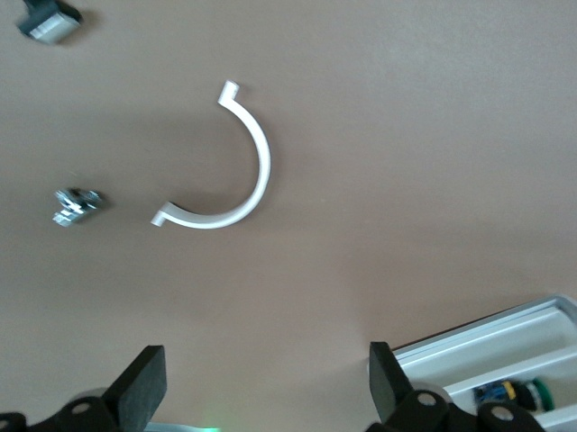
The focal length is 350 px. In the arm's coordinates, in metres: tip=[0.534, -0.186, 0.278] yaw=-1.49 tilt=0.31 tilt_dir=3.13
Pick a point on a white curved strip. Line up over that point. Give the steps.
White curved strip: pixel (264, 164)
Going straight down, the gripper lands at: (288, 182)
Offset right in the image ≈ -0.026 m
Offset up in the image ≈ 0.025 m
Image right, in the arm's axes = (cos(yaw), sin(yaw)) = (cos(-1.49), sin(-1.49)) = (0.081, -0.997)
Image up, in the arm's axes = (-sin(yaw), cos(yaw)) = (0.997, 0.081)
Move = offset right × image right + offset up × image up = -0.026 × (0.081, -0.997) + 0.025 × (0.997, 0.081) = (0.023, 0.028) m
Goal = tip + move = (0.534, -0.186) + (0.023, 0.028) = (0.557, -0.158) m
Distance to move = √(0.023² + 0.028²) = 0.036 m
Lined up before the move (within 0.02 m)? 0.036 ≥ 0.02, so no
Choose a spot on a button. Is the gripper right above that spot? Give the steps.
Button: pixel (531, 392)
Going straight down, the gripper lands at: (288, 182)
Offset right in the image ≈ 0.286 m
Offset up in the image ≈ -0.231 m
Image right, in the arm's axes = (cos(yaw), sin(yaw)) = (cos(-1.49), sin(-1.49)) = (0.081, -0.997)
Image up, in the arm's axes = (-sin(yaw), cos(yaw)) = (0.997, 0.081)
Move = offset right × image right + offset up × image up = 0.286 × (0.081, -0.997) + (-0.231) × (0.997, 0.081) = (-0.207, -0.304) m
Goal = tip + move = (0.534, -0.186) + (-0.207, -0.304) = (0.327, -0.490) m
Distance to move = √((-0.207)² + (-0.304)²) = 0.368 m
Lined up (within 0.02 m)? 0.368 ≥ 0.02, so no
